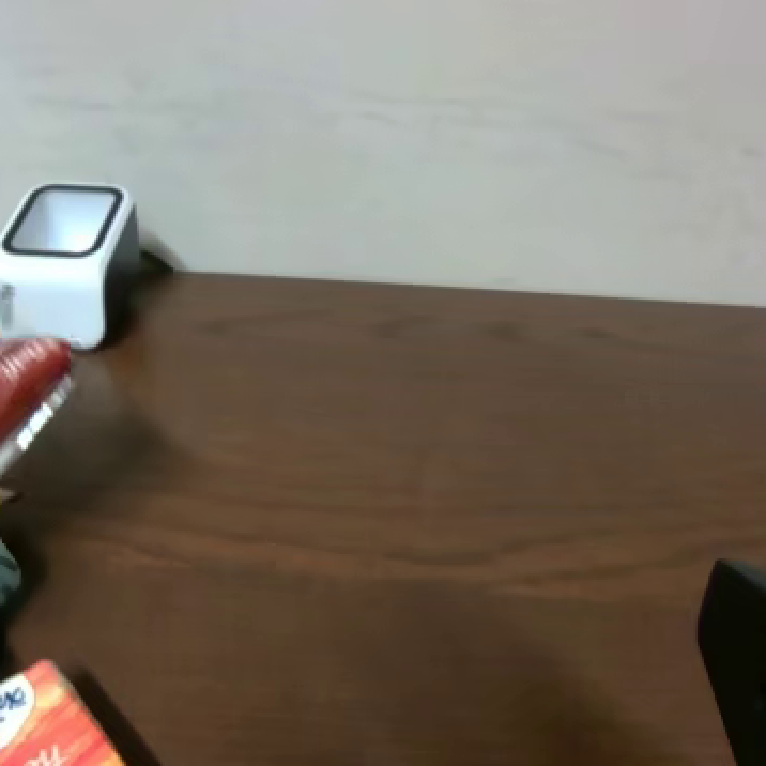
Operator: Relative to the scanner located at [56, 257], is a leftward gripper move in the camera view a move toward or away from it?
Robot: toward
Operator: To keep a napkin apart from the scanner located at [56, 257], which side of the photo, left or right, should it be placed on?
Robot: right
